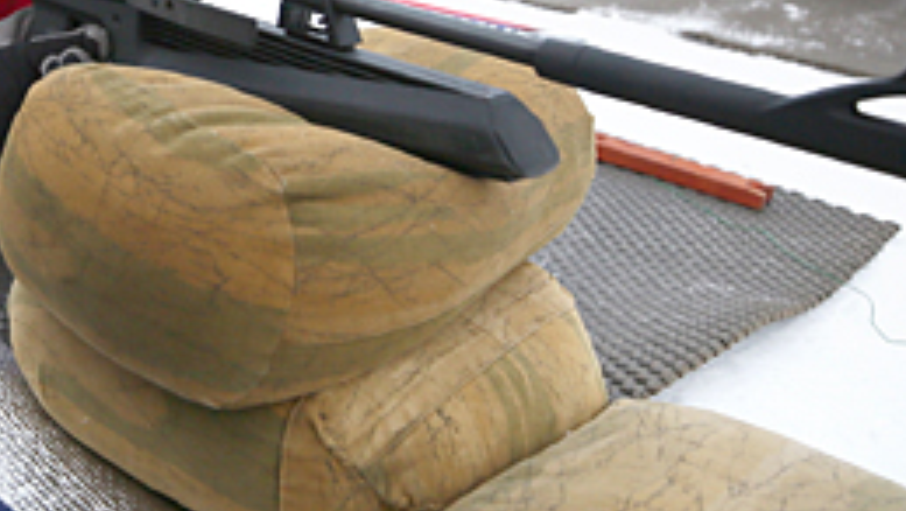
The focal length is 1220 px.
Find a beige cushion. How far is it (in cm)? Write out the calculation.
Position in the image: (348, 432)
Edges: (82, 439), (599, 404)
Apparent size = sqrt((599 - 82)^2 + (439 - 404)^2) = 518 px
Physical size: about 33.1 cm
Distance = focal length * physical size / apparent size = 1220 * 33.1 / 518 = 78.0 cm
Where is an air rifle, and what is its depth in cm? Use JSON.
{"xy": [411, 92], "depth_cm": 76.8}
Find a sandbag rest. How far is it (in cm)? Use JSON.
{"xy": [260, 225], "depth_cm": 71.0}
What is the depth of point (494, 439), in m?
0.778
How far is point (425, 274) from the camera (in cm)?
76.0
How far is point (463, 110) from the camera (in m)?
0.743
